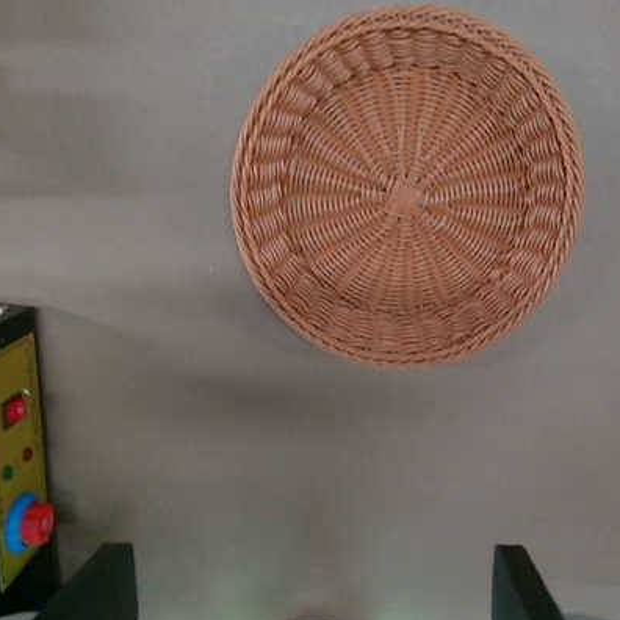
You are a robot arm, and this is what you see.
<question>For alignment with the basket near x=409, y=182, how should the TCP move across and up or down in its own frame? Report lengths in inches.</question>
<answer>2 in to the right; 6 in up</answer>
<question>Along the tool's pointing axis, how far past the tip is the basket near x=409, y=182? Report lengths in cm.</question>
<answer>about 41 cm</answer>
